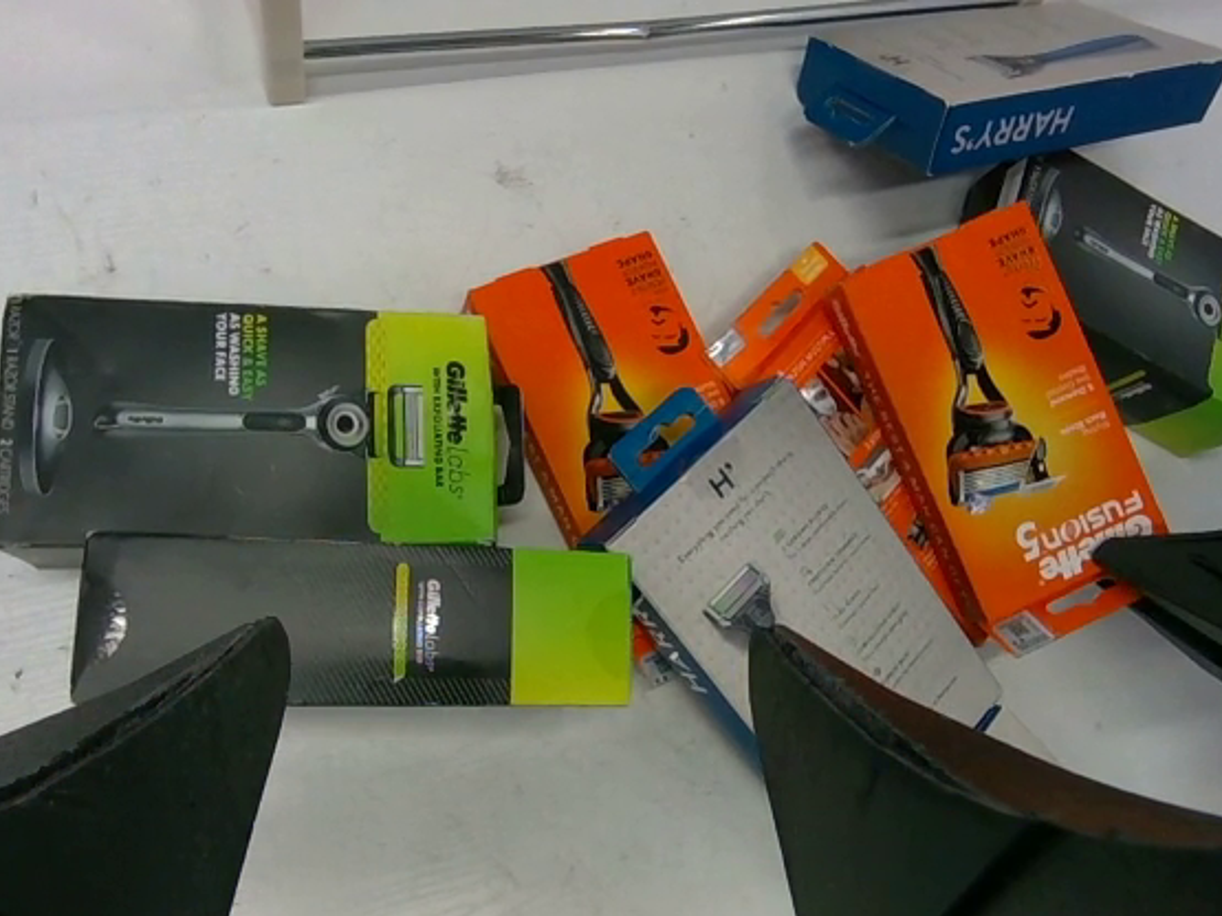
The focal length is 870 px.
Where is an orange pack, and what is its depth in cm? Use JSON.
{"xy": [1007, 439], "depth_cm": 40.2}
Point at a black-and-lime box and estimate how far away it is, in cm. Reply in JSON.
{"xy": [150, 417], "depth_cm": 32.2}
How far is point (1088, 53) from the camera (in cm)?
44.2
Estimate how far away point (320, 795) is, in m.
0.363
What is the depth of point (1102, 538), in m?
0.405
